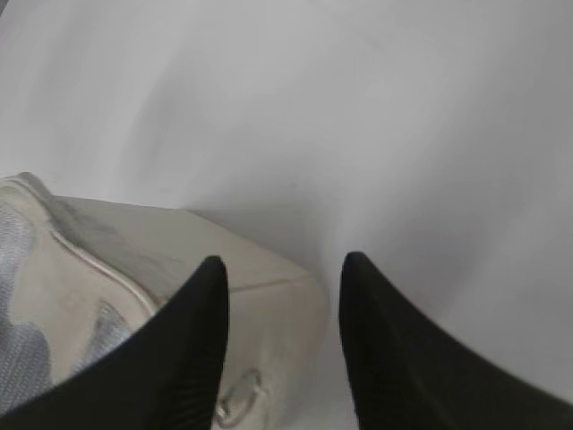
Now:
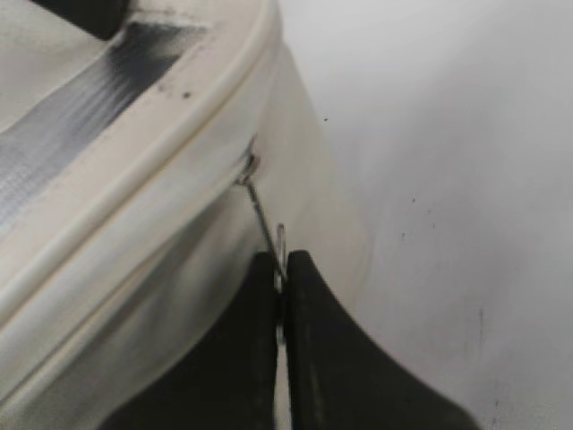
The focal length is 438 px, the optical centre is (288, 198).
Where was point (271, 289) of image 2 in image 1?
on the gripper
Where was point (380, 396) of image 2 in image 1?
on the gripper
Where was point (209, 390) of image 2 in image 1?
on the gripper
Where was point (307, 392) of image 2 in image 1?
on the gripper
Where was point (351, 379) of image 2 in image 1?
on the gripper
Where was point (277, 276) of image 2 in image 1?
on the gripper
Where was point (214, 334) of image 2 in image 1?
on the gripper
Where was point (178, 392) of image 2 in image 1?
on the gripper
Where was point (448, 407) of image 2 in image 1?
on the gripper
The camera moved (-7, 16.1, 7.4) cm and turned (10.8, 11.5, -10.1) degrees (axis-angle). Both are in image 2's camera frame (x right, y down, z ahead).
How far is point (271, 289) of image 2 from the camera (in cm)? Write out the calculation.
In image 1: it moves with the camera, so can't triangulate
Estimated depth ≈ 9.7 cm
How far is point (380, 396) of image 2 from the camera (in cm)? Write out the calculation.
In image 1: it moves with the camera, so can't triangulate
Estimated depth ≈ 6.1 cm
